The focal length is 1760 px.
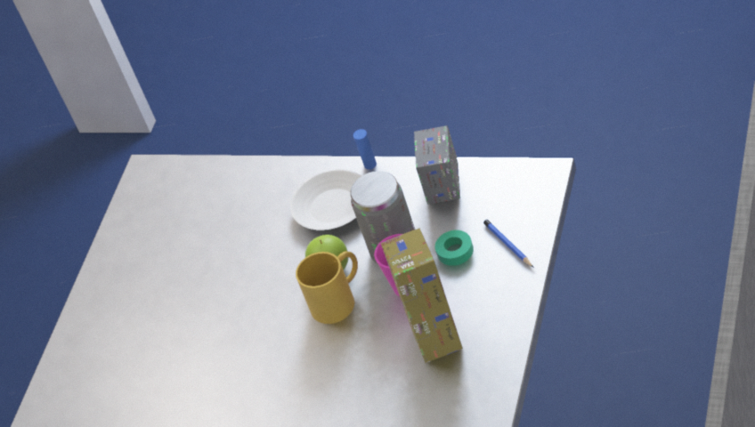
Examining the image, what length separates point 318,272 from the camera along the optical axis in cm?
294.1

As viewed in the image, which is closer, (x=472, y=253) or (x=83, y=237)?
(x=472, y=253)

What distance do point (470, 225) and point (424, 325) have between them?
0.300 metres

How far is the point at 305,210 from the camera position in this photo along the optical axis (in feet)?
10.203

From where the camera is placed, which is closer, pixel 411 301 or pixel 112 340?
pixel 411 301

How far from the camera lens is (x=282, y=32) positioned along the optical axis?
181.34 inches

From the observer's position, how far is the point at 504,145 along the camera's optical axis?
4.128 metres

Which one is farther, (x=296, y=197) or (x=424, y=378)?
(x=296, y=197)

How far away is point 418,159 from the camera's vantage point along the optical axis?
300.5 cm

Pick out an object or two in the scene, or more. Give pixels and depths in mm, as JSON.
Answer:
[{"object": "jar", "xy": [379, 208], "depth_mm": 2876}, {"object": "cylinder", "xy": [365, 149], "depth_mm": 3117}]

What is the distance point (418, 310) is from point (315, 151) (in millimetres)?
1577

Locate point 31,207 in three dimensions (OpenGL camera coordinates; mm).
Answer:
(-859, 14, -4374)

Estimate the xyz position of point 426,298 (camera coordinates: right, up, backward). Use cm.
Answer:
(7.6, -13.1, -272.1)

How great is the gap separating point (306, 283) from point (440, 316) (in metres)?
0.283

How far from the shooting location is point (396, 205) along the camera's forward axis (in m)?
2.888

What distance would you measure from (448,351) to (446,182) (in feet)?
1.118

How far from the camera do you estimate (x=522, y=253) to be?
2.917 meters

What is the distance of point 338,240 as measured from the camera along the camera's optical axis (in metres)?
2.972
